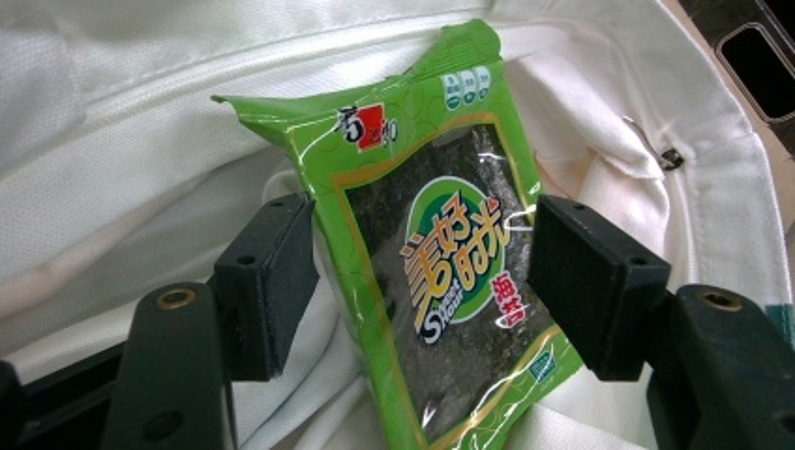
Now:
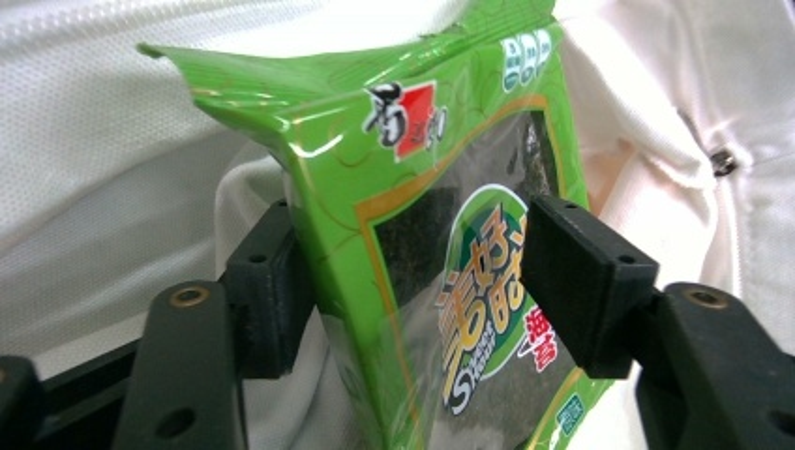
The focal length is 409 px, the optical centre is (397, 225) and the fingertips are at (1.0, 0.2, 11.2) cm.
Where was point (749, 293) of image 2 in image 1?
[702, 264]
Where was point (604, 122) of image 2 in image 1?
[570, 134]
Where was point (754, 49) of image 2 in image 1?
[673, 65]
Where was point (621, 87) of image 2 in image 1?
[576, 104]
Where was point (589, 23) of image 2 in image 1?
[545, 58]
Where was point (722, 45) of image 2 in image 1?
[650, 65]
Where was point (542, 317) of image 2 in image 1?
[509, 284]
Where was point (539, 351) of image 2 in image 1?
[506, 310]
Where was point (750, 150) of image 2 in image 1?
[692, 146]
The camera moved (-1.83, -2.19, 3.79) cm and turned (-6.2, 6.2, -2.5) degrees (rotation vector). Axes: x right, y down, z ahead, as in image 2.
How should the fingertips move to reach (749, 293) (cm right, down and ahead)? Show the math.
Match in image 1: (702, 264)
Lens distortion: small
Corrected for the turn = (702, 264) rotated by (6.2, -6.2, 2.5) degrees = (636, 230)
Parallax in x = 636 - 749 = -113 px
Pixels from centre = 636 - 397 = 239 px
Depth = (focal length * move right - pixels from centre * move ahead) / parallax = (409 * (-1.83) - 239 * 3.79) / (-113) = (-748.47 - 905.81) / (-113) = -1654.28 / (-113) = 14.6 cm
Right of the camera ~ 12.7 cm
Down from the camera ~ 2.5 cm
From the fingertips = (right, down, depth) - fingertips = (12.7, 2.5, 14.6) - (1.0, 0.2, 11.2) = (11.7, 2.3, 3.4) cm
Is that point where the fingertips would close? no
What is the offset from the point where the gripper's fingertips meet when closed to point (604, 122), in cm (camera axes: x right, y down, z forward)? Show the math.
Match in image 1: (570, 134)
Lens distortion: small
Corrected for the turn = (570, 134) rotated by (6.2, -6.2, 2.5) degrees = (529, 98)
Parallax in x = 529 - 604 = -75 px
Pixels from centre = 529 - 397 = 132 px
Depth = (focal length * move right - pixels from centre * move ahead) / parallax = (409 * (-1.83) - 132 * 3.79) / (-75) = (-748.47 - 500.28) / (-75) = -1248.75 / (-75) = 16.6 cm
Right of the camera = (x - centre x) * depth / focal length = (604 - 397) * 16.6 / 409 = 8.4 cm
Down from the camera = (y - centre y) * depth / focal length = (122 - 225) * 16.6 / 409 = -4.2 cm
From the fingertips = (right, down, depth) - fingertips = (8.4, -4.2, 16.6) - (1.0, 0.2, 11.2) = (7.4, -4.4, 5.4) cm
Is that point where the fingertips would close? no
